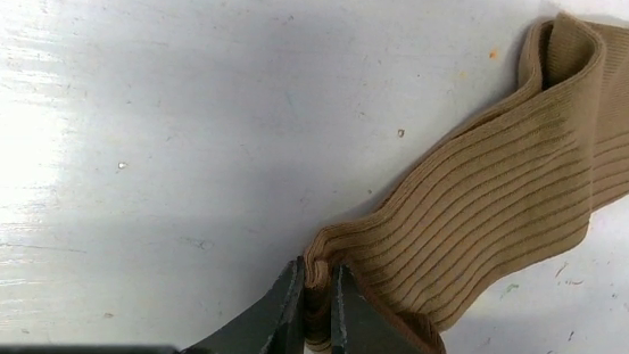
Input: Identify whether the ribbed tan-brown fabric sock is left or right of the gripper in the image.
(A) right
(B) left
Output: (A)
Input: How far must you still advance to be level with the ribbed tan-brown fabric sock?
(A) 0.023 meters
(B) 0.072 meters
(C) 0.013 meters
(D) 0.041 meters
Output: (B)
